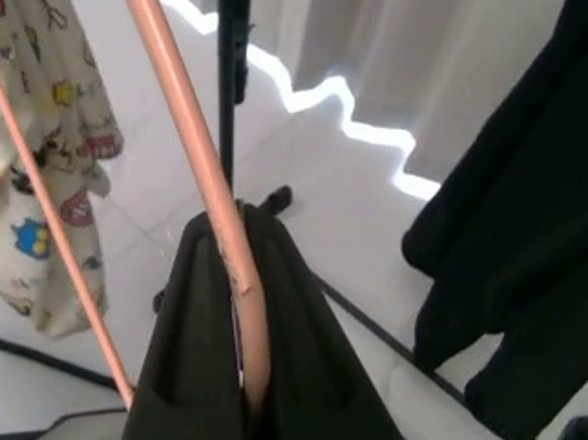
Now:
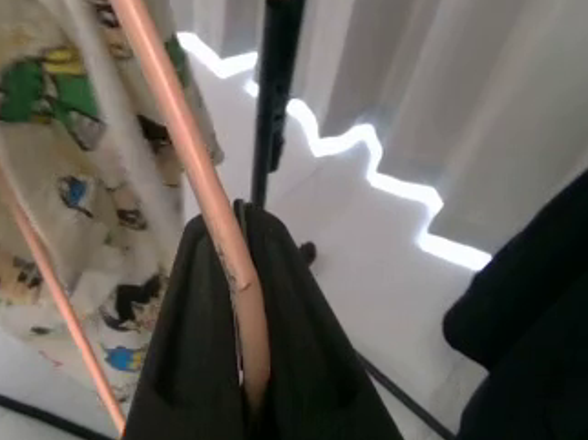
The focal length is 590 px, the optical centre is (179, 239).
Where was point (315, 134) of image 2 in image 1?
[287, 88]
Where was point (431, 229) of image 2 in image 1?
[406, 169]
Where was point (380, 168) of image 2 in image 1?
[354, 118]
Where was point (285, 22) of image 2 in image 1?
out of view
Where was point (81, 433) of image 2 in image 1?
[61, 366]
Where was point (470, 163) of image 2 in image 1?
[437, 104]
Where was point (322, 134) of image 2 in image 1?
[295, 88]
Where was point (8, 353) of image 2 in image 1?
out of view
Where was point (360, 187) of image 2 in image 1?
[335, 138]
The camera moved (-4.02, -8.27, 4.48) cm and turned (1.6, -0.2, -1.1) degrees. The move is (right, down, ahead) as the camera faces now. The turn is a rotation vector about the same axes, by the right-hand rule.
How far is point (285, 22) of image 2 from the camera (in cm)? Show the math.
In image 1: out of view, so can't triangulate
Estimated depth ≈ 64.1 cm
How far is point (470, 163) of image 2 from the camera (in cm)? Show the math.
In image 1: (437, 104)
Lens distortion: small
With the camera's turn undone = (437, 104) rotated by (-1.6, 0.2, 1.1) degrees = (440, 126)
Shift in y = 126 − 163 = -37 px
Pixels from centre = 126 − 239 = -113 px
Depth = (focal length × move down − pixels from centre × move ahead) / shift = (590 × (-8.27) − (-113) × 4.48) / (-37) = (-4879.3 − (-506.24)) / (-37) = -4373.06 / (-37) = 118.2 cm
